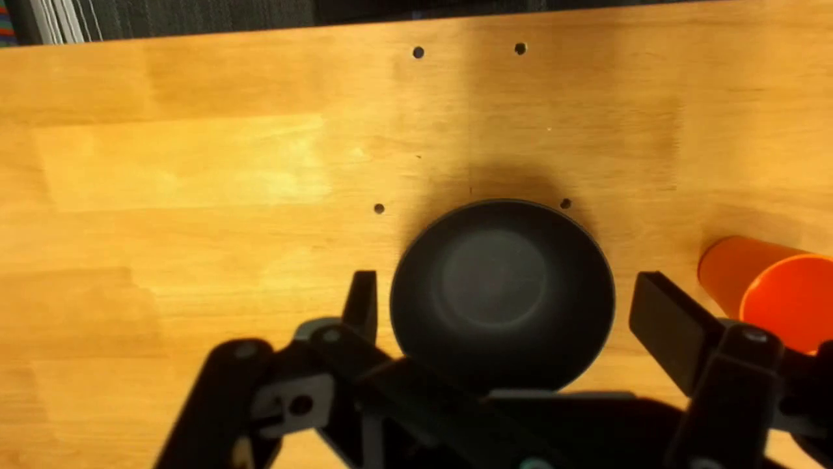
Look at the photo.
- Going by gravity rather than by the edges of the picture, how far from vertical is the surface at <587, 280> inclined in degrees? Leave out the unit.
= 24
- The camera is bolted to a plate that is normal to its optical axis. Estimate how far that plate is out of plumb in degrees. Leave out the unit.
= 74
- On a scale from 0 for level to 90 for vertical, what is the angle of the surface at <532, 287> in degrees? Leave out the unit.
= 2
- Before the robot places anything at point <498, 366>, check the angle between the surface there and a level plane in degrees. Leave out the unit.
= 60
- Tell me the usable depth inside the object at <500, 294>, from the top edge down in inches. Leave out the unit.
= 2.4
